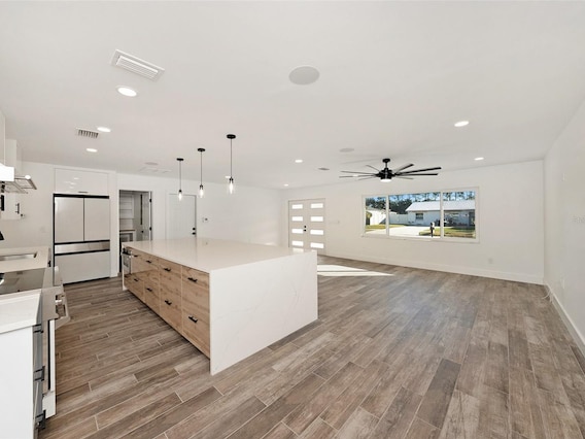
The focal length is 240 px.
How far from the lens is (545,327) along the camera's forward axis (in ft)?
10.1

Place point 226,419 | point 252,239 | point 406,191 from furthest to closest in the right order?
point 252,239, point 406,191, point 226,419

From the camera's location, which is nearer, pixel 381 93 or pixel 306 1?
pixel 306 1

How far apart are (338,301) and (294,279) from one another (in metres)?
1.42

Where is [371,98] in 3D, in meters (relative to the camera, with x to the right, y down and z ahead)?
(0.71, -1.12, 2.29)

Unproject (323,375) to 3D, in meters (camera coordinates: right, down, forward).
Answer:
(0.25, 1.33, 2.08)

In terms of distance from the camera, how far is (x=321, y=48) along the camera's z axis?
5.22 ft

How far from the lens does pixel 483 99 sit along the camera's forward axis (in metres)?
2.37

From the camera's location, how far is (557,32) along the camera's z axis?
1.55m

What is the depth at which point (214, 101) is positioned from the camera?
2.24 meters

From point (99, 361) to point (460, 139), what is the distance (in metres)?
5.05

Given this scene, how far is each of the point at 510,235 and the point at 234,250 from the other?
5645mm

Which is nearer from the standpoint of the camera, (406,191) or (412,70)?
(412,70)

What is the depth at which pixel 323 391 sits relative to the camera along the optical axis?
189 cm

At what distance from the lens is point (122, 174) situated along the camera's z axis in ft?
18.0

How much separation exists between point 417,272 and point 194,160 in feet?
18.1

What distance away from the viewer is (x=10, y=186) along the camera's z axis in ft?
6.76

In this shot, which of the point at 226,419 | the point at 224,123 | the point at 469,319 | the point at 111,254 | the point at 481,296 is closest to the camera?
the point at 226,419

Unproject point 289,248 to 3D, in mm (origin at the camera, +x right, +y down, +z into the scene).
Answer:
(-52, 382, 3144)

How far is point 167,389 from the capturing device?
1.84 meters

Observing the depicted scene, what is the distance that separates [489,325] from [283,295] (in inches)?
103

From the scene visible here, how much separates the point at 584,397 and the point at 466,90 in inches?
100

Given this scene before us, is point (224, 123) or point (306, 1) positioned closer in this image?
point (306, 1)
